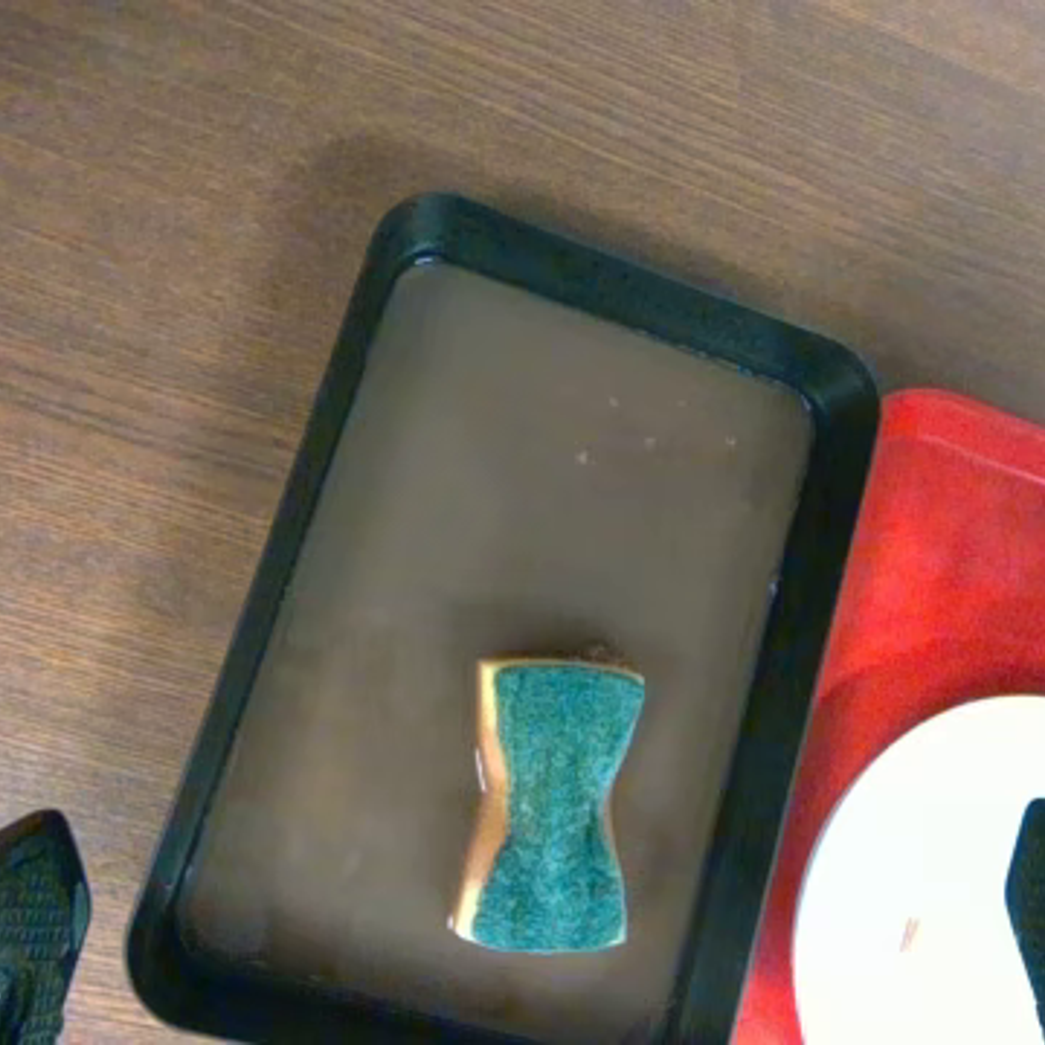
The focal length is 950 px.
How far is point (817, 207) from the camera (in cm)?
38.9
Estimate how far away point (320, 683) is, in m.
0.32
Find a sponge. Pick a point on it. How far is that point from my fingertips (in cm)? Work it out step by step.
Where the fingertips would meet: pixel (545, 858), depth ≈ 9.5 cm
Sponge: pixel (541, 904), depth ≈ 29.9 cm
Ahead = object depth - fingertip depth = 29.9 - 9.5 = 20.4 cm
Right of the fingertips ≈ -0.4 cm
Down from the fingertips ≈ 8.7 cm
Straight-line distance = √(ahead² + right² + down²) = √(20.4² + (-0.4)² + 8.7²) = 22.2 cm
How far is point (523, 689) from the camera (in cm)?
30.9
